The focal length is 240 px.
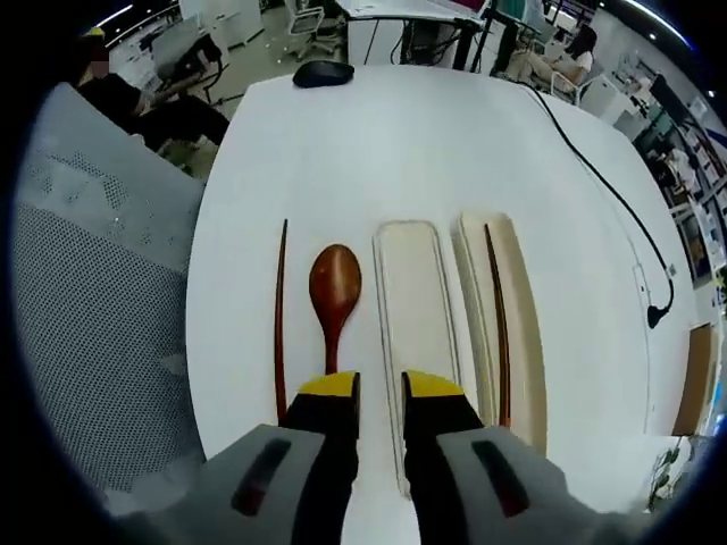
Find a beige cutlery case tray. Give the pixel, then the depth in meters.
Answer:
(516, 329), 0.166 meters

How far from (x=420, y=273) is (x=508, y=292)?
0.253 feet

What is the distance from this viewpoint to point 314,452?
0.169 feet

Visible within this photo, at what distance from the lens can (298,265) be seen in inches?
7.46

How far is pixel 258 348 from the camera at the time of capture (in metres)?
0.164

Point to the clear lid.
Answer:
(416, 329)

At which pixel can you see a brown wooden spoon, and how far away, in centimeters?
(333,290), 17.1 centimeters

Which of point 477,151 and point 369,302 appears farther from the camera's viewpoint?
point 477,151

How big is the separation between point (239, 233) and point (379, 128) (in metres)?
0.195

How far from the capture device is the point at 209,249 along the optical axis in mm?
192

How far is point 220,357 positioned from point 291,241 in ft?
0.389

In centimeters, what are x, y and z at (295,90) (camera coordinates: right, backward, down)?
(-12.7, -29.1, -28.0)

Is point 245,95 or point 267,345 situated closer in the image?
point 267,345

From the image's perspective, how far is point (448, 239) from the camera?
0.661ft

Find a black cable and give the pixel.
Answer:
(602, 182)

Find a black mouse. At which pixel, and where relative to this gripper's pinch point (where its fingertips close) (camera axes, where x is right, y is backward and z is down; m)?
(323, 73), offset (-0.093, -0.148, -0.353)

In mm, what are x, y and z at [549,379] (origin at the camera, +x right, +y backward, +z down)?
(158, -158, 104)

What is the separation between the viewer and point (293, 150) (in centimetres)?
23.7

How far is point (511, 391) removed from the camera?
14.7cm

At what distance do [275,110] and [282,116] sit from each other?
0.082 ft

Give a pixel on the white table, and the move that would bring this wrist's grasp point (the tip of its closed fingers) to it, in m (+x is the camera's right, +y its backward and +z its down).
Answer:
[375, 136], offset (-0.012, -0.119, -0.203)

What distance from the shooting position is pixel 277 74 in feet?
5.388

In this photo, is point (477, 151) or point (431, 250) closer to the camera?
point (431, 250)
